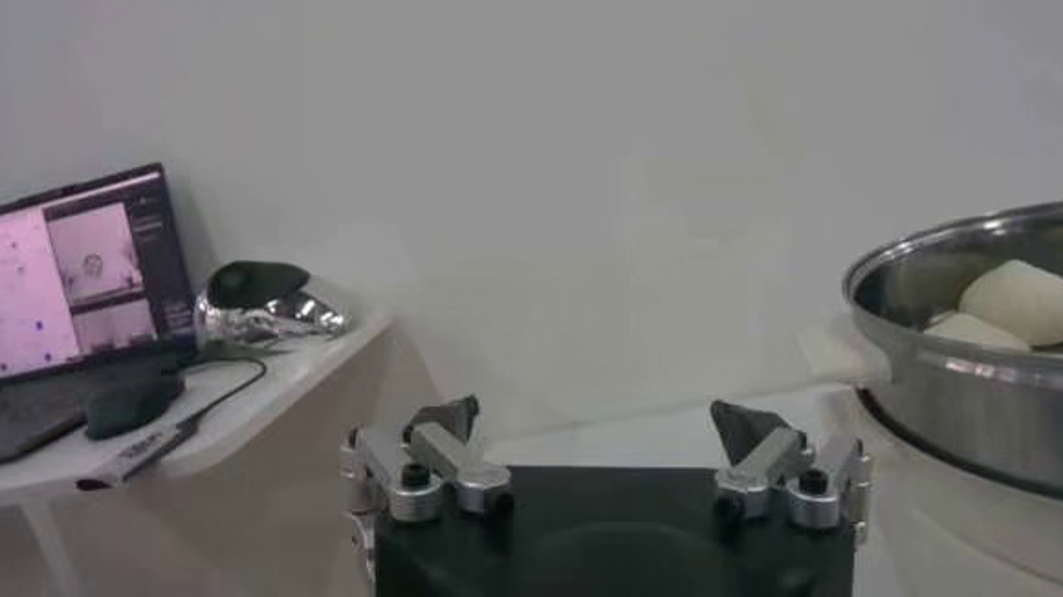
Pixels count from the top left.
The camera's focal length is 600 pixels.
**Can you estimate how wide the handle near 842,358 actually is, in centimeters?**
4.0 centimeters.

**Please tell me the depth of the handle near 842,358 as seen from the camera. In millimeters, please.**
366 millimeters.

